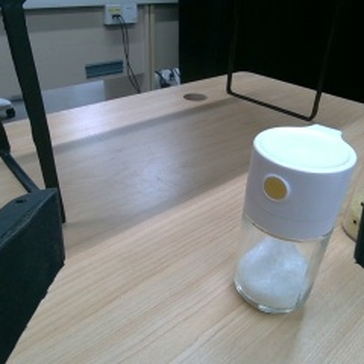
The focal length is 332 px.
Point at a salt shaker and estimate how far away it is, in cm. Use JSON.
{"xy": [294, 217], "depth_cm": 23.2}
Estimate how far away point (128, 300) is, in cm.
30.7
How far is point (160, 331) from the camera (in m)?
0.282
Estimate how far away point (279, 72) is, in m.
1.453
